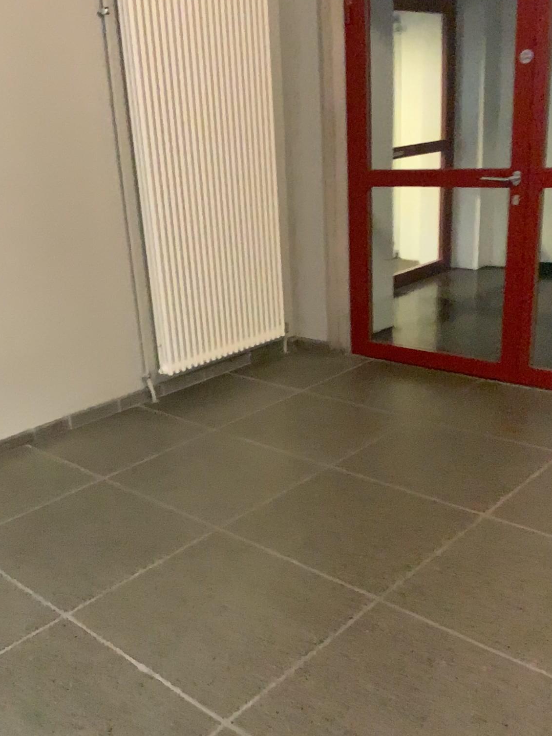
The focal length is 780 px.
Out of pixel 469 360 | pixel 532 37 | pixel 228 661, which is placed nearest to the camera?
pixel 228 661

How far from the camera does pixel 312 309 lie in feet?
16.2

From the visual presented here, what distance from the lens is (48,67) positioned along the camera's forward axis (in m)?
3.58

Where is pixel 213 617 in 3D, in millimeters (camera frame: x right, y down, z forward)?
(-193, 770, 2383)

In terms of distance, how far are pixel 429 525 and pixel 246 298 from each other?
85.9 inches

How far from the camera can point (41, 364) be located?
12.5 feet

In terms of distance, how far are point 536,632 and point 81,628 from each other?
135cm

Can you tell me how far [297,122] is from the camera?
4.60 metres

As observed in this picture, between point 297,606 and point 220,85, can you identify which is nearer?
point 297,606

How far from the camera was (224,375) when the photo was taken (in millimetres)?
4573

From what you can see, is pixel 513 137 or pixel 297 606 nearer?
pixel 297 606

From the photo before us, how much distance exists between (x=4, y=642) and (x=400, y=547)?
4.36 feet

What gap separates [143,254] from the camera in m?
4.00

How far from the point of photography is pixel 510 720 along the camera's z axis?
1922mm

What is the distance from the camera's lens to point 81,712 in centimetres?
200

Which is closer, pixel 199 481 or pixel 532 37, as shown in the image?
pixel 199 481

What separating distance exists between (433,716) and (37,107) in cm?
300

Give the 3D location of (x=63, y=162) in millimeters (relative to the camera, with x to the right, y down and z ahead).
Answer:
(-1008, -971, 3712)

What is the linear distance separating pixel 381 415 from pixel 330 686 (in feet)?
6.44

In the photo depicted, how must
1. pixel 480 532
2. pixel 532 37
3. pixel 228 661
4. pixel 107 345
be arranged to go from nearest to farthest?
pixel 228 661 < pixel 480 532 < pixel 532 37 < pixel 107 345

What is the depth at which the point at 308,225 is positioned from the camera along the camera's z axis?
4.76 m

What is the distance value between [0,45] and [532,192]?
8.21ft

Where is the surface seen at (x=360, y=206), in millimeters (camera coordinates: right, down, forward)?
(499, -958, 4710)
